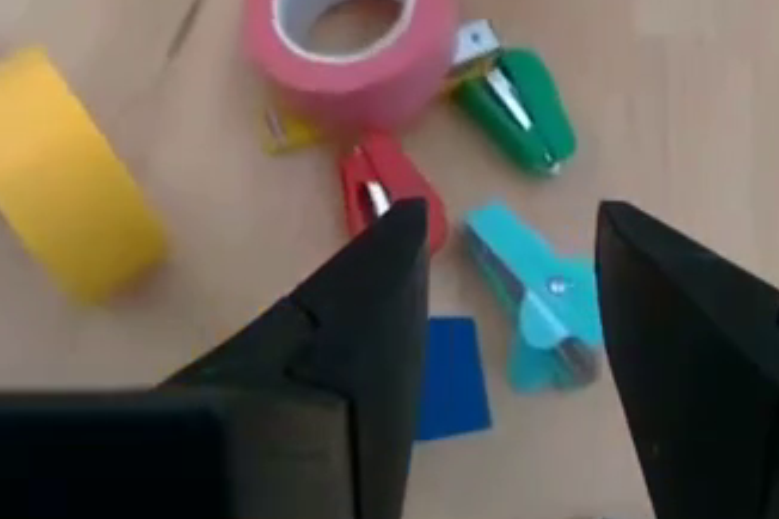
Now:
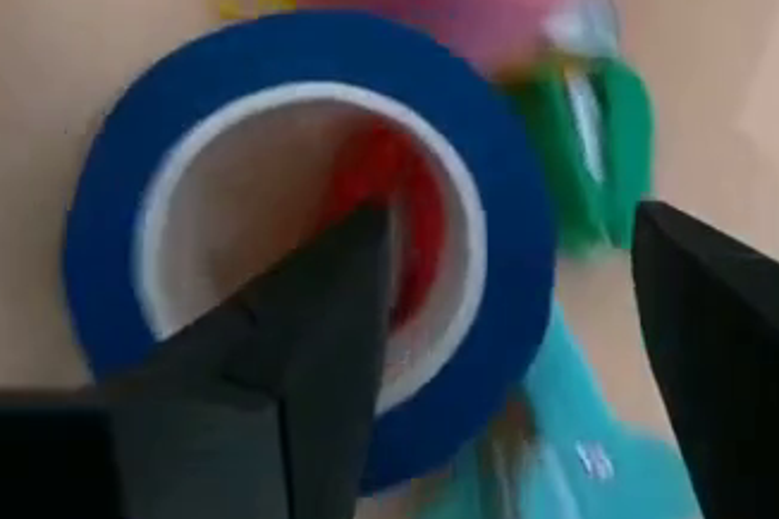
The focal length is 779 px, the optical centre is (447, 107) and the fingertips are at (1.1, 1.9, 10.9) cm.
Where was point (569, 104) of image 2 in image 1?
[490, 89]
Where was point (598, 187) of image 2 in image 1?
[529, 131]
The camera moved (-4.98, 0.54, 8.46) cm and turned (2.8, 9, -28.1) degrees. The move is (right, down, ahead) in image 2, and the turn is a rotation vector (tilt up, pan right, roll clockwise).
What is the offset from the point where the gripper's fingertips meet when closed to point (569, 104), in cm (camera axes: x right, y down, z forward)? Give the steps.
Same point in image 1: (490, 89)
Lens distortion: small
Without the rotation = (490, 89) rotated by (-2.8, -9, 28.1) degrees = (366, 119)
Shift in x = 366 - 569 = -203 px
Pixels from centre = 366 - 447 = -81 px
Depth = (focal length * move right - pixels from centre * move ahead) / shift = (779 * (-4.98) - (-81) * 8.46) / (-203) = (-3879.42 - (-685.26)) / (-203) = -3194.16 / (-203) = 15.7 cm
Right of the camera = (x - centre x) * depth / focal length = (569 - 447) * 15.7 / 779 = 2.5 cm
Down from the camera = (y - centre y) * depth / focal length = (104 - 107) * 15.7 / 779 = -0.1 cm
From the fingertips = (right, down, depth) - fingertips = (2.5, -0.1, 15.7) - (1.1, 1.9, 10.9) = (1.4, -2.0, 4.8) cm
Between the fingers? no
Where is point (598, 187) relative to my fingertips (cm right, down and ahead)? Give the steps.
Same point in image 1: (529, 131)
Lens distortion: small
Without the rotation = (529, 131) rotated by (-2.8, -9, 28.1) degrees = (381, 174)
Shift in x = 381 - 598 = -217 px
Pixels from centre = 381 - 447 = -66 px
Depth = (focal length * move right - pixels from centre * move ahead) / shift = (779 * (-4.98) - (-66) * 8.46) / (-217) = (-3879.42 - (-558.36)) / (-217) = -3321.06 / (-217) = 15.3 cm
Right of the camera = (x - centre x) * depth / focal length = (598 - 447) * 15.3 / 779 = 3.0 cm
Down from the camera = (y - centre y) * depth / focal length = (187 - 107) * 15.3 / 779 = 1.6 cm
From the fingertips = (right, down, depth) - fingertips = (3.0, 1.6, 15.3) - (1.1, 1.9, 10.9) = (1.9, -0.3, 4.4) cm
Between the fingers? no
